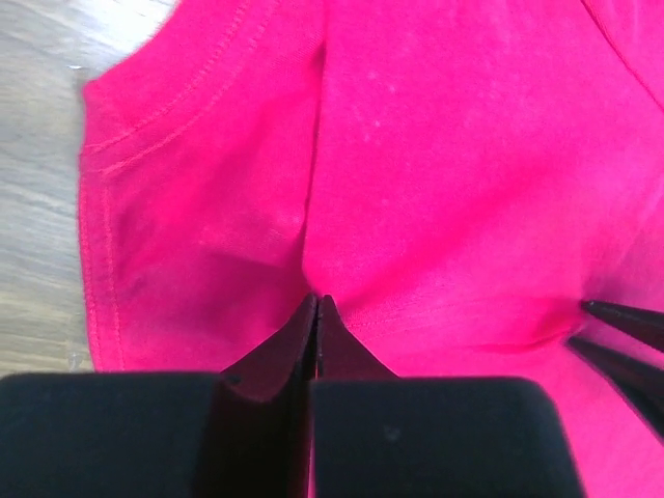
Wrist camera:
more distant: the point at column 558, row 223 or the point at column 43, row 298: The point at column 558, row 223.
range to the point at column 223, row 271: 15.8cm.
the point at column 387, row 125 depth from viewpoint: 15.7cm.
